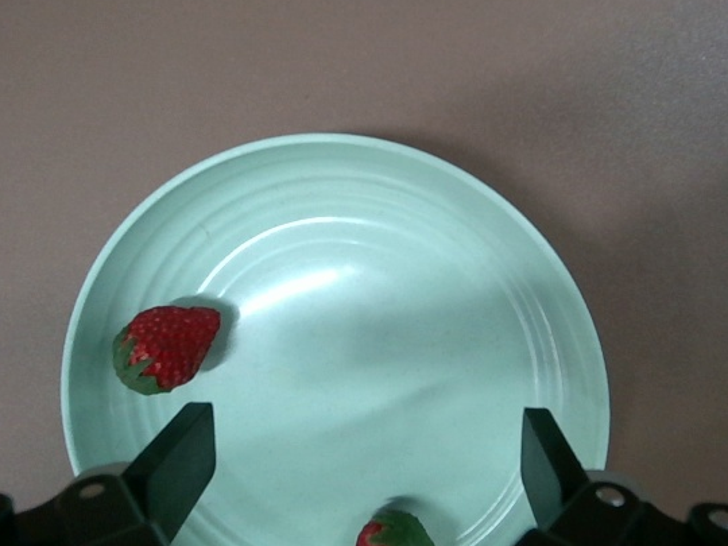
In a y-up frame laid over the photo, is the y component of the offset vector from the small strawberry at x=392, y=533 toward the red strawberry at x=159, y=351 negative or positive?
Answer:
positive
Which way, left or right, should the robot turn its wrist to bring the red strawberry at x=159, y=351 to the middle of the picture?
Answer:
left
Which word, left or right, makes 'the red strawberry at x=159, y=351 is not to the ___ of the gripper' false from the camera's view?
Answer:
left
